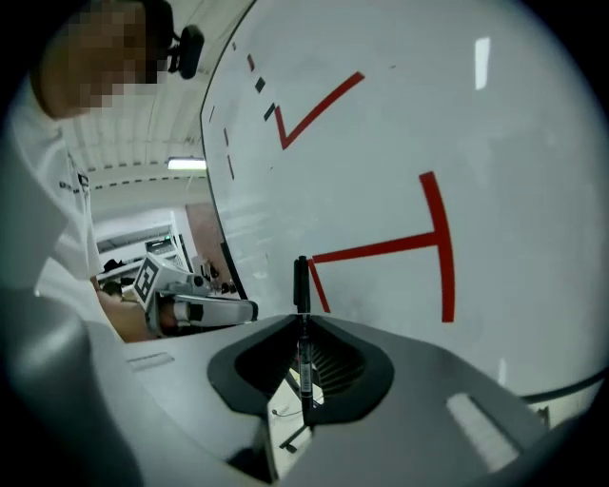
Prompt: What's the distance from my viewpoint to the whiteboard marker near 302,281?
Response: 124mm

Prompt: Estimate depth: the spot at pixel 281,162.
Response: 169mm

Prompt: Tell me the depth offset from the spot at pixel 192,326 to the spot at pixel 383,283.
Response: -31mm

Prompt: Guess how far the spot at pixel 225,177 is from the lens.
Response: 316mm

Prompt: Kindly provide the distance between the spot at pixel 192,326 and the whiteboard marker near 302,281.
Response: 179mm

